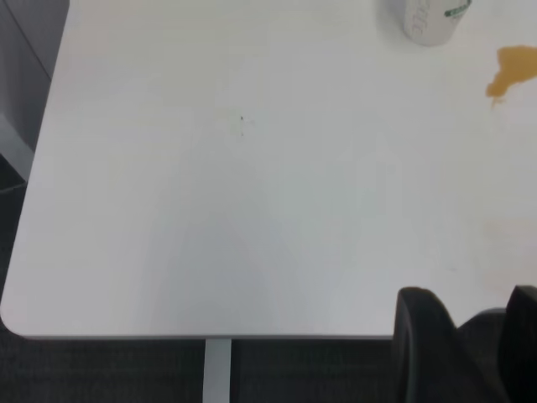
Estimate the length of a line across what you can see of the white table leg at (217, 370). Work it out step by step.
True span ~ 6.9 cm
Edge pixels: (203, 370), (229, 371)
Span in pixels = sqrt((229 - 203)**2 + (371 - 370)**2) = 26 px
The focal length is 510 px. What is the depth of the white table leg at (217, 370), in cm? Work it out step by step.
Depth = focal length * true span / span in pixels = 510 * 6.9 / 26 = 135.3 cm
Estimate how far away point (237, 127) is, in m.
0.566
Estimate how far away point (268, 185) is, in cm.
53.3
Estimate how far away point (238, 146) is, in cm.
55.5
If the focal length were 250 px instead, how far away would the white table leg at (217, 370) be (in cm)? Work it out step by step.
Depth = focal length * true span / span in pixels = 250 * 6.9 / 26 = 66.3 cm
